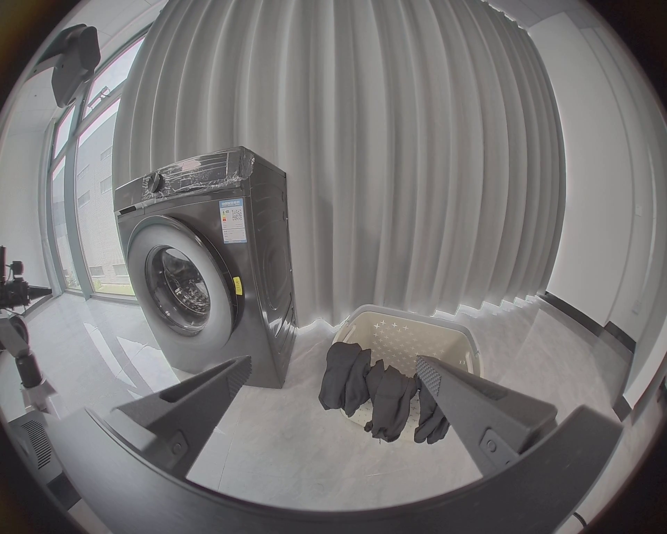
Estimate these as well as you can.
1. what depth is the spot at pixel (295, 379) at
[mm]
About 692 millimetres
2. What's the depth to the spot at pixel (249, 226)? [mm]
About 421 millimetres
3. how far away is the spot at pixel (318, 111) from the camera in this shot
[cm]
About 68.6 centimetres
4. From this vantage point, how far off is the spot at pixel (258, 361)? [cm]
About 56.0 centimetres
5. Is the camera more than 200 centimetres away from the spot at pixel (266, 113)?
No
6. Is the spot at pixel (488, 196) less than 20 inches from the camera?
No
